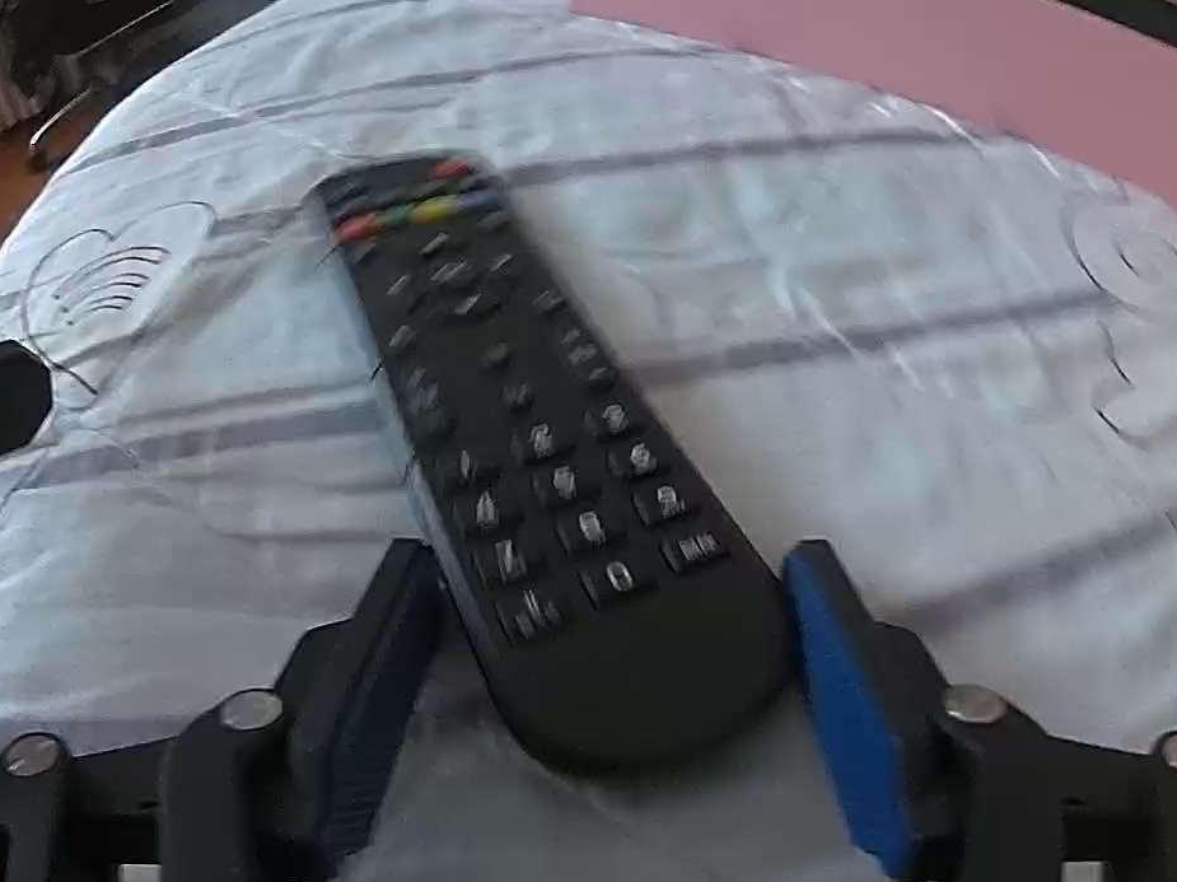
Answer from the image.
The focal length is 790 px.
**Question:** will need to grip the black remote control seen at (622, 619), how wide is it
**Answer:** It measures about 1.6 inches.

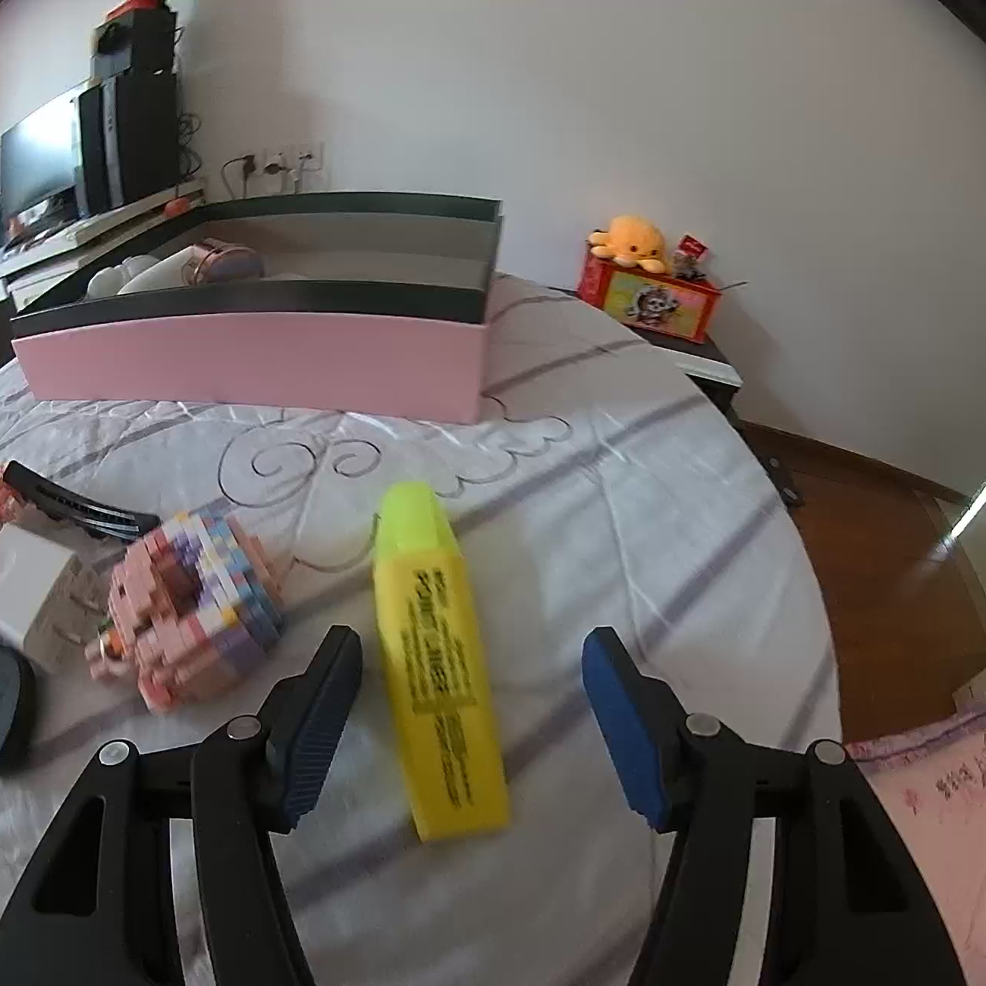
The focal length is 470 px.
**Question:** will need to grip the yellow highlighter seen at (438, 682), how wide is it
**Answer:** It measures about 0.9 inches.

